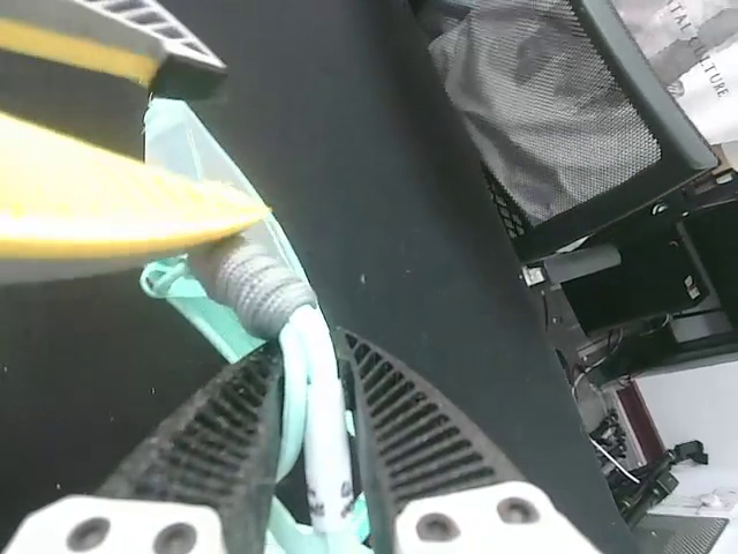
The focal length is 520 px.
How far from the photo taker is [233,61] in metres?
0.434

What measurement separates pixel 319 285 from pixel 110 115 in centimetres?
18.4

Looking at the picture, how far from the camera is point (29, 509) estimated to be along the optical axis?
25.8 centimetres

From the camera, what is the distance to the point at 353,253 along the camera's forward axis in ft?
1.397

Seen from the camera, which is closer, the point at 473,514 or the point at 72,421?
the point at 473,514

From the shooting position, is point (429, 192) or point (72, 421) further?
point (429, 192)

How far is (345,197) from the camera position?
44.4 centimetres

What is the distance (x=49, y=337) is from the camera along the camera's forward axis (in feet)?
0.948

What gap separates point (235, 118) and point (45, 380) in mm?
232

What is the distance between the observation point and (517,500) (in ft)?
0.262

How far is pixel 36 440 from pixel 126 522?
0.804ft

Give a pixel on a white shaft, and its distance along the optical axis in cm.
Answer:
(322, 440), 10.6 cm

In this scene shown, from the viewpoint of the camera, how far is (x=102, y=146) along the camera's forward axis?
34.0cm

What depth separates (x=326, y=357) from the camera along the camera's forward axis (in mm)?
116

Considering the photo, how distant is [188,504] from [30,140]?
6.7 cm

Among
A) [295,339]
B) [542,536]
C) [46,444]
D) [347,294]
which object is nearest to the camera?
[542,536]

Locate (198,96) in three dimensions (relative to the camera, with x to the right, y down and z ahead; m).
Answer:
(-0.042, -0.045, 0.135)

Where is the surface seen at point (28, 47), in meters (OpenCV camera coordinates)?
(-0.073, -0.049, 0.114)
